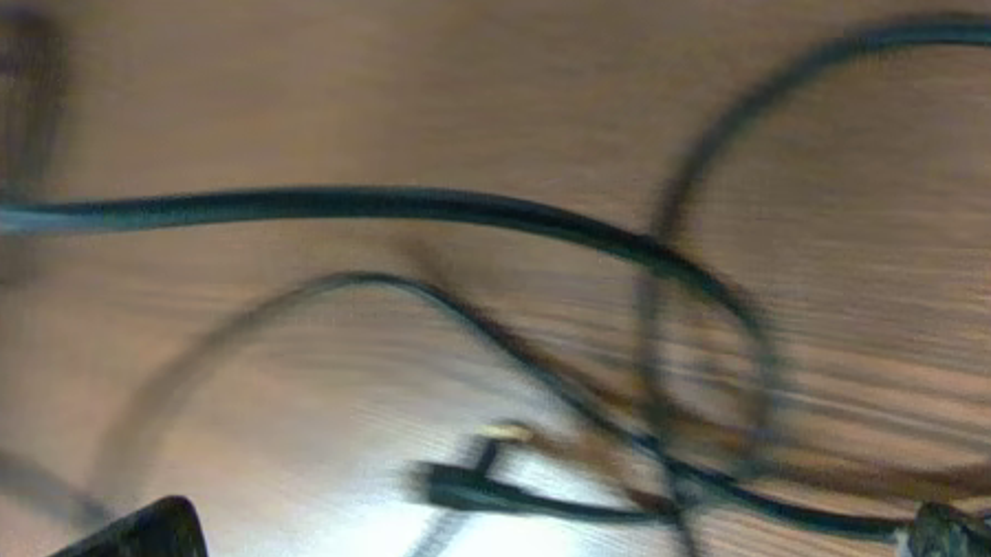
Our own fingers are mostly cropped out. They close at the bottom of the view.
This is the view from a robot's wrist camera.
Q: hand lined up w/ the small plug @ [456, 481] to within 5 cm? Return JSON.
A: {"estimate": false}
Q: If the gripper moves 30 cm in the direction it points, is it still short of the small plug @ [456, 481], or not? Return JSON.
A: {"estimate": false}
